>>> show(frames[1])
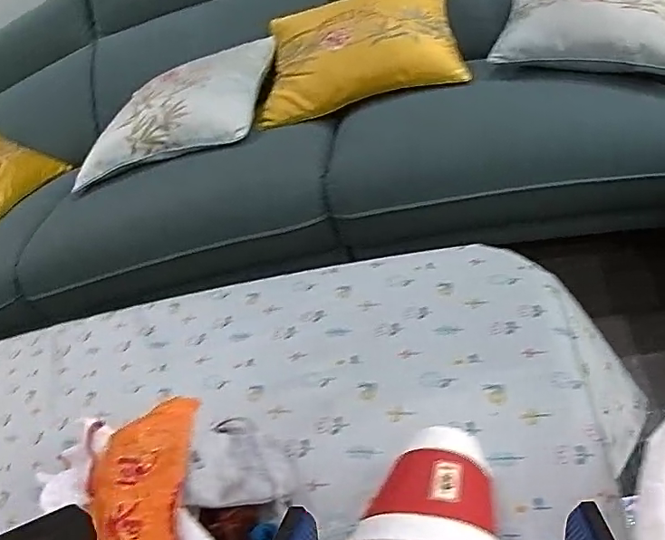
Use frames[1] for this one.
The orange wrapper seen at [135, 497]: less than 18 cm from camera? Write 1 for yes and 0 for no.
0

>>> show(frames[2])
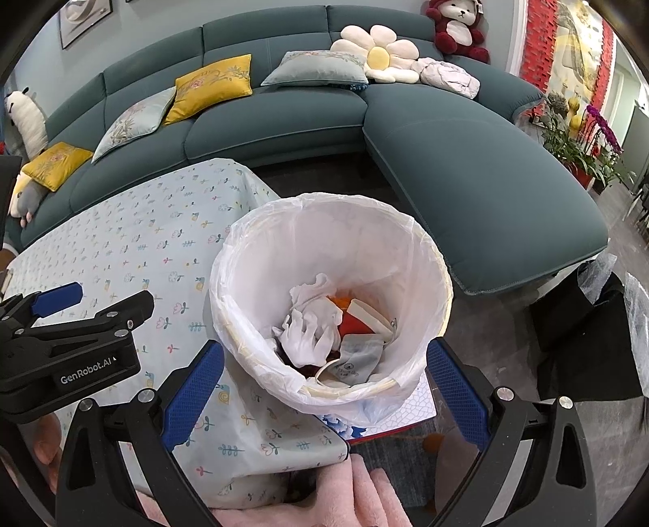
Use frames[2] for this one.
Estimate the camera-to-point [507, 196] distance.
42.7 cm

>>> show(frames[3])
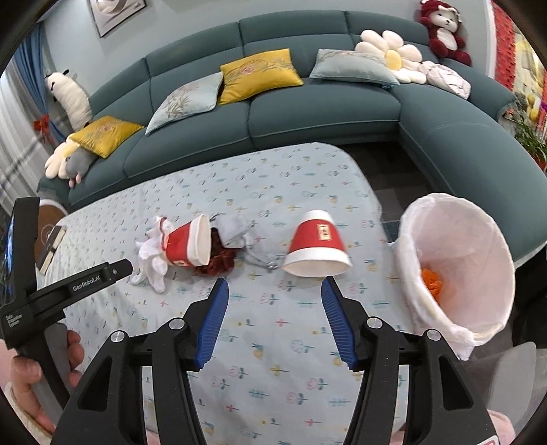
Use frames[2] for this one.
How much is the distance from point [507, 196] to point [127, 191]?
86.9 cm

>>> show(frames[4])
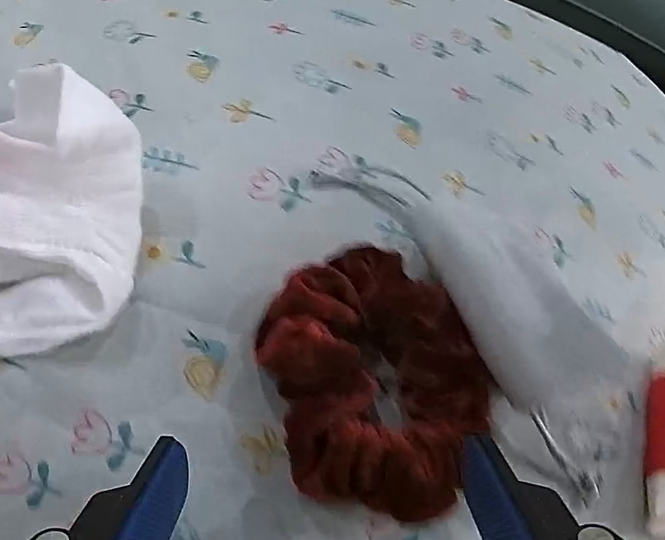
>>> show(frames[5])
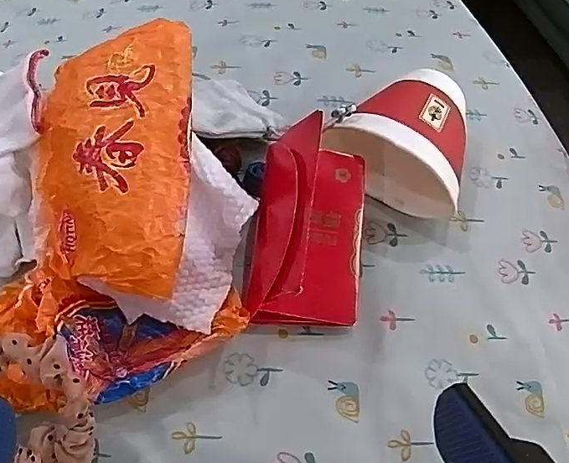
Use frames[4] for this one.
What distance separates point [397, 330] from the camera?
15.2 cm

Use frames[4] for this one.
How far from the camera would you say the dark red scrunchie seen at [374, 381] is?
14.5 cm

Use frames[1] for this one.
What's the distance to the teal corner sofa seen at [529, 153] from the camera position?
87.0 cm

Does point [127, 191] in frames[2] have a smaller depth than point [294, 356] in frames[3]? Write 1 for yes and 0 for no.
0

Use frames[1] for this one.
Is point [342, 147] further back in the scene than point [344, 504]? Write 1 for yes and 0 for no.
1

